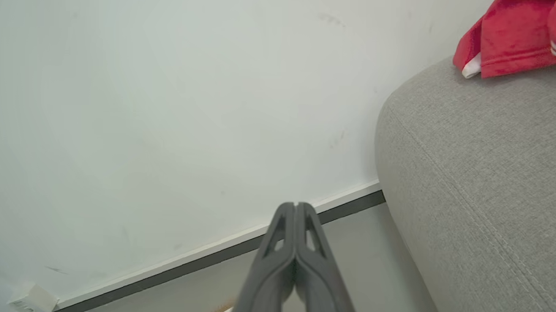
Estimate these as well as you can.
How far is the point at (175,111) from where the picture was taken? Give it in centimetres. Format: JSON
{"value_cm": 59.9}
